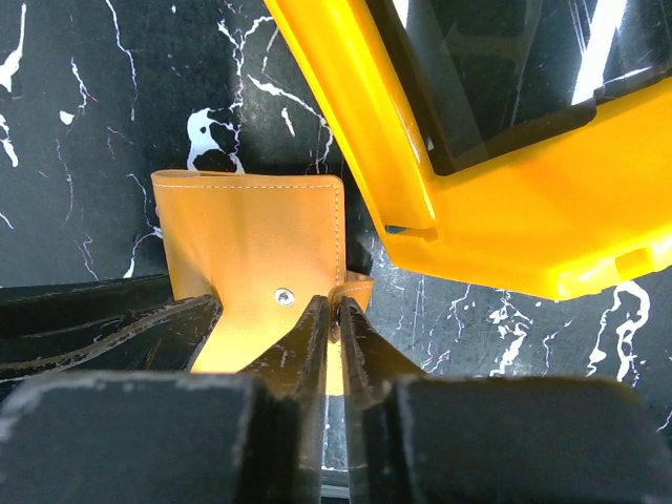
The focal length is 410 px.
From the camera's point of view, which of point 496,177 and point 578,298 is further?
point 578,298

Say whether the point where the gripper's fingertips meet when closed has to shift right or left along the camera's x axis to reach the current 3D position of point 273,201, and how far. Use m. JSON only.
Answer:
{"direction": "left", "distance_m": 0.024}

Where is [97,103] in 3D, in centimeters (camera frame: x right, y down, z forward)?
(-9.6, -6.1, 16.1)

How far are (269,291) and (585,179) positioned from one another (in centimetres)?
12.0

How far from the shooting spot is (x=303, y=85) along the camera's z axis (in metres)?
0.15

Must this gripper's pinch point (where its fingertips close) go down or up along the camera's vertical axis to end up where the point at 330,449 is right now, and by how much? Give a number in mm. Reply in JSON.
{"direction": "down", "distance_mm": 93}

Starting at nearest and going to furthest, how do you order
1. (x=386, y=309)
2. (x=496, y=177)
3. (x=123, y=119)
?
(x=496, y=177), (x=123, y=119), (x=386, y=309)

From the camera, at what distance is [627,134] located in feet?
0.40

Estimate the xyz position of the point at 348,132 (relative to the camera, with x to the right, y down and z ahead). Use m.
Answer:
(0.002, -0.037, 0.124)

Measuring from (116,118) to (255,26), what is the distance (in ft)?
0.22

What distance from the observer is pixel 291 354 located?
9.3 centimetres

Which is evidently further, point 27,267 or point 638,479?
point 27,267

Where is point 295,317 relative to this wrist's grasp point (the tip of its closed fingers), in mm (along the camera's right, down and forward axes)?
(-17, 7, 28)

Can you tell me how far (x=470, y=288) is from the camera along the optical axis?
183 millimetres

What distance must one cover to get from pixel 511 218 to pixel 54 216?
7.54 inches

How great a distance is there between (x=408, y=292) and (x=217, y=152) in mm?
102

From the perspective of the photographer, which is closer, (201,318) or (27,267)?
(201,318)

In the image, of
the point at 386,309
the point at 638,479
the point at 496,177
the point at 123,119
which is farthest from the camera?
the point at 386,309

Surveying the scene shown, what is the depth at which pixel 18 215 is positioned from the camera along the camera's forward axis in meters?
0.19

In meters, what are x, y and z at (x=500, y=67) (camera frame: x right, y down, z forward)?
(0.056, -0.067, 0.144)

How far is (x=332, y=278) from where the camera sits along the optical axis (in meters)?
0.17

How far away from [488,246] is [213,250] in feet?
0.35

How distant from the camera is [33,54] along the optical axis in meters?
0.15

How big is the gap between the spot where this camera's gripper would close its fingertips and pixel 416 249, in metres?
0.04

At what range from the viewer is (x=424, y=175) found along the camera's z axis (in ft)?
0.40

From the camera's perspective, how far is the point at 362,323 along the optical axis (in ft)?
0.38

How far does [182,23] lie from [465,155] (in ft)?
0.38
